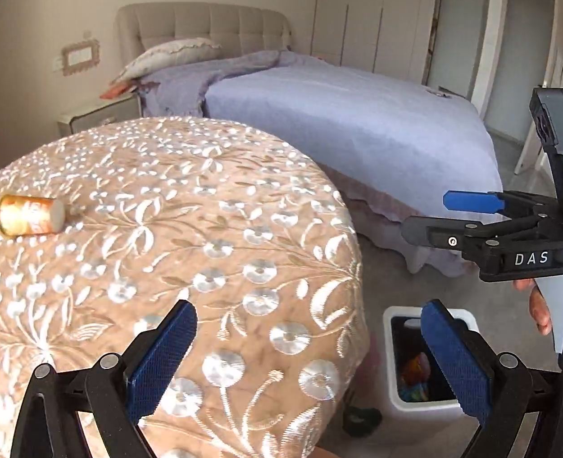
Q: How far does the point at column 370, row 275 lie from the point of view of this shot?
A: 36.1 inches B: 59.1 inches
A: A
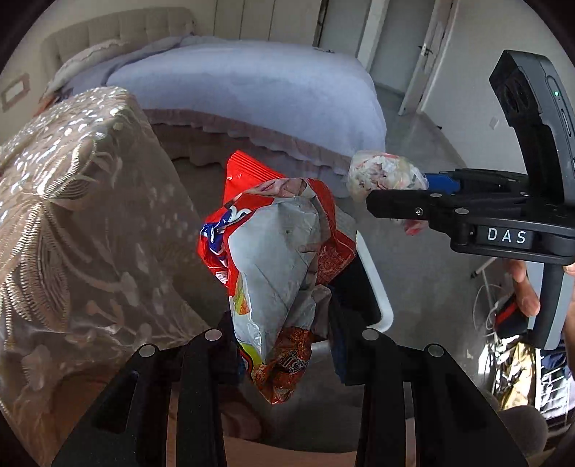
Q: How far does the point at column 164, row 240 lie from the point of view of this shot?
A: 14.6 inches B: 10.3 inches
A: B
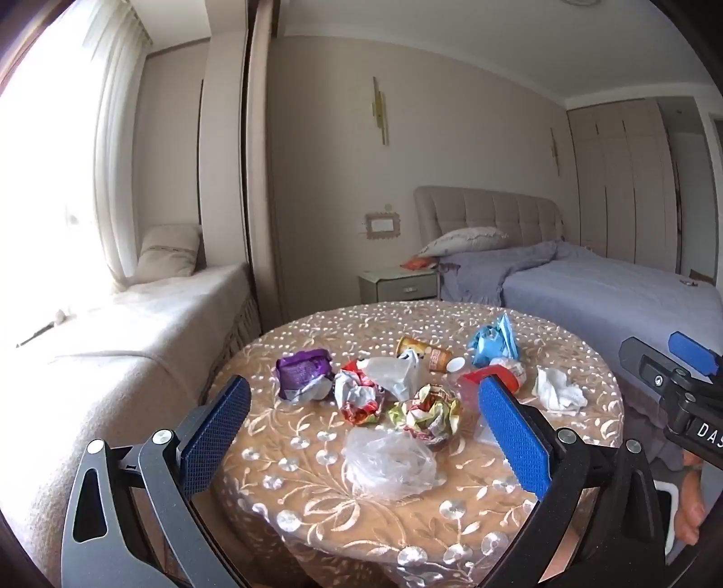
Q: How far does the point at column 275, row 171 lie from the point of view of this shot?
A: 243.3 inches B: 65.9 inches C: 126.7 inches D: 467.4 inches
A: B
